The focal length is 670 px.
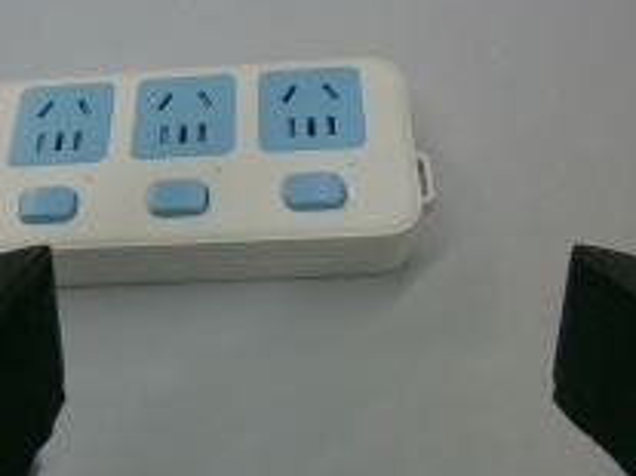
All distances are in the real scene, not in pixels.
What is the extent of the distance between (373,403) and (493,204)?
84 mm

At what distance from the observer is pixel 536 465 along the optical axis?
0.647 feet

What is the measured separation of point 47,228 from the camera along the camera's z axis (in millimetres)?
201

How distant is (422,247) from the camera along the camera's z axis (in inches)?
9.14

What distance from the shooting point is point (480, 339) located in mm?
216

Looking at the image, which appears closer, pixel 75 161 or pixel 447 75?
pixel 75 161

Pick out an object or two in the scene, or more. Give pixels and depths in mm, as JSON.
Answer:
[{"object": "strip", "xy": [167, 167], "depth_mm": 211}]

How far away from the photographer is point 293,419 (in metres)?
0.203

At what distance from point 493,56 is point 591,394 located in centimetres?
20.5

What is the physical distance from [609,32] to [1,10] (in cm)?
26.3

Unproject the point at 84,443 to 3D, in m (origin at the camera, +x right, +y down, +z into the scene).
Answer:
(-0.072, 0.063, 0.199)

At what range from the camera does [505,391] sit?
20.8 centimetres

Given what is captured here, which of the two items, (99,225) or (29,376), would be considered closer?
(29,376)

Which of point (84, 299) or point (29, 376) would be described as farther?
point (84, 299)

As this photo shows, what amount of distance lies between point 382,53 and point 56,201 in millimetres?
145

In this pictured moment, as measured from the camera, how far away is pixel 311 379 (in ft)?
0.687

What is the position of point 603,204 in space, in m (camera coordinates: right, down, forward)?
(0.099, -0.012, 0.241)

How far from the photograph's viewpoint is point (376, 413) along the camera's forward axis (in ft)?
0.670
